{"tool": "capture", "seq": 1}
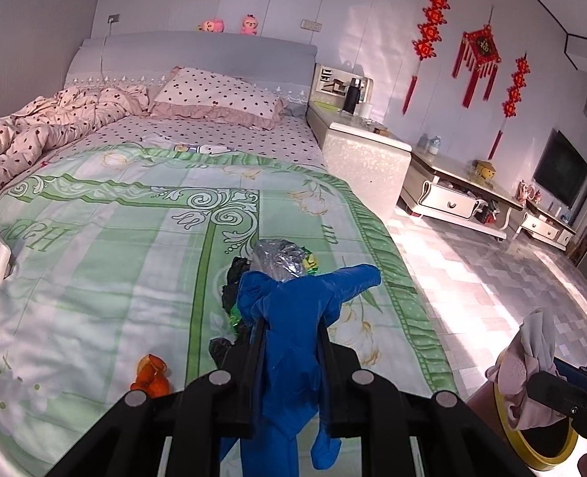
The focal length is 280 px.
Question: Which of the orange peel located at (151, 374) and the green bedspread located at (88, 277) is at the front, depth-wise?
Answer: the orange peel

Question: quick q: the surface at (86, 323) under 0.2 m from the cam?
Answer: no

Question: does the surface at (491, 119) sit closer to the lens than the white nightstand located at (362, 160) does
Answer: no

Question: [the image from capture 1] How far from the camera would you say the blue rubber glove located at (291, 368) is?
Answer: 0.092 m

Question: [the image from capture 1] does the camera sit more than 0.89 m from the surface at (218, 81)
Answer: yes

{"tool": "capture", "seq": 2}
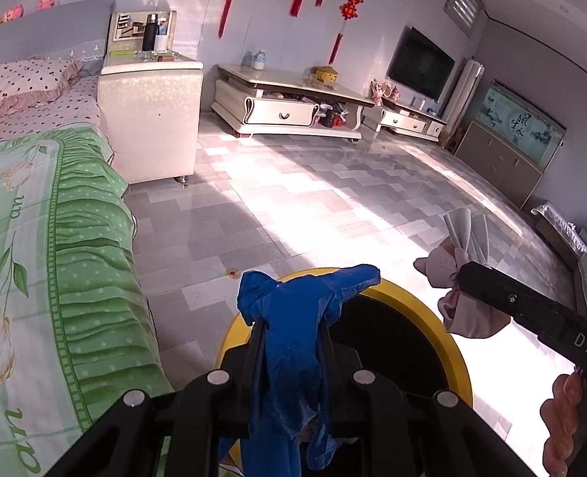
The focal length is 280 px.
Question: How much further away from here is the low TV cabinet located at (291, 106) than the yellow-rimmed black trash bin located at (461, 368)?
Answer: 1.641 m

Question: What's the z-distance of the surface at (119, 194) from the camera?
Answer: 0.442 m

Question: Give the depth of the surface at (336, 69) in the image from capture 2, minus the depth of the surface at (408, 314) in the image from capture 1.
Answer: 2.192 m

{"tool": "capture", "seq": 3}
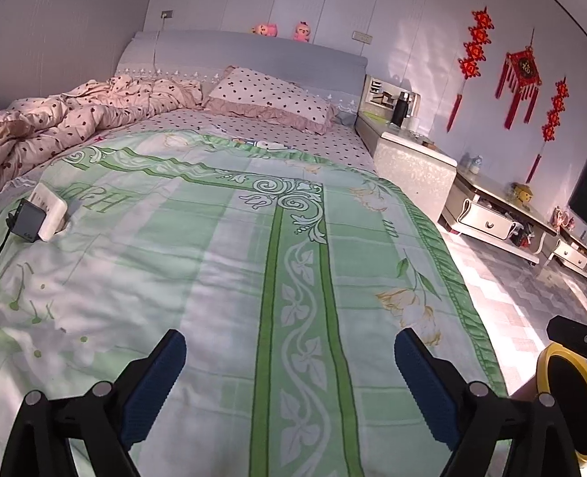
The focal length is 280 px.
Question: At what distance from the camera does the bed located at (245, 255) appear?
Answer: 0.413 m

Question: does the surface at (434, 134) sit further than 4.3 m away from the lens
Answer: no

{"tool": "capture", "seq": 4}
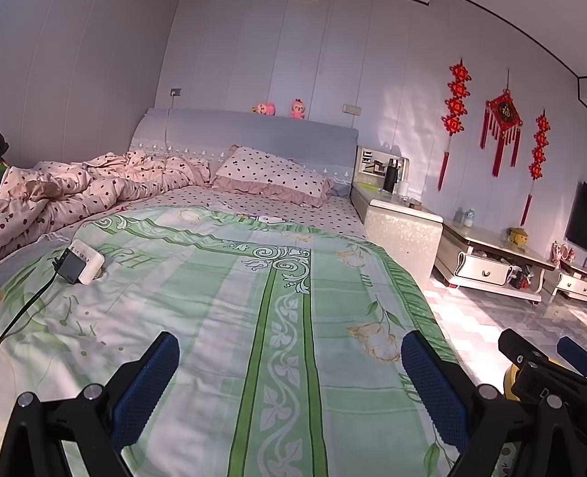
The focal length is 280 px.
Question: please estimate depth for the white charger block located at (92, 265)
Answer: 0.488 m

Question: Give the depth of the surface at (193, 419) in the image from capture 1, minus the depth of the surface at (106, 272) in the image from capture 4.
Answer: -0.450 m

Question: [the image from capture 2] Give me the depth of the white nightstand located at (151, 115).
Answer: 0.962 m

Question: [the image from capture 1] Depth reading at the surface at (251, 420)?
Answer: 0.062 m

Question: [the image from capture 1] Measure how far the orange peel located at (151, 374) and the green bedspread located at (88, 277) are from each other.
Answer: 0.211 m

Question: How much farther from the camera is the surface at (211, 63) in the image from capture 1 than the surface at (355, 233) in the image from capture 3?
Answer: 1.071 m

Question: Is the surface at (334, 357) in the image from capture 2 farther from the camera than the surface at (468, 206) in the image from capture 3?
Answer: no

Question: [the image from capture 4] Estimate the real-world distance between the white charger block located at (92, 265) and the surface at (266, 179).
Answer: 1.384 m

